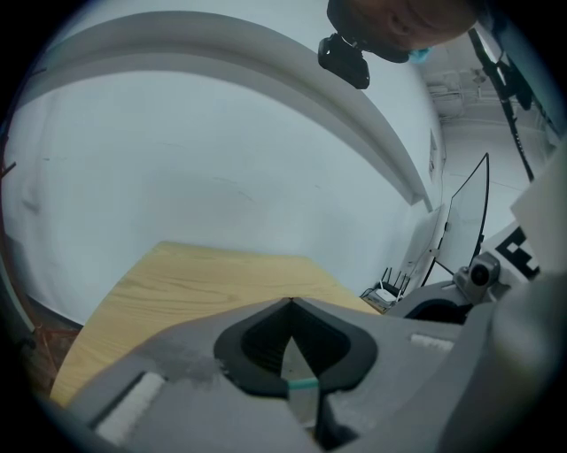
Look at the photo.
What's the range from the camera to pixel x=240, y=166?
40.2 cm
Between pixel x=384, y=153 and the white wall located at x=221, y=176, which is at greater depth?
pixel x=384, y=153
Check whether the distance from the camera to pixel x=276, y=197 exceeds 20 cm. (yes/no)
yes
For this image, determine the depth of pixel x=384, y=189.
77.8 cm
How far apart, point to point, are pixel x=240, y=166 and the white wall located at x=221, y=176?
6.8 cm
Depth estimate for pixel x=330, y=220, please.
62.4 cm
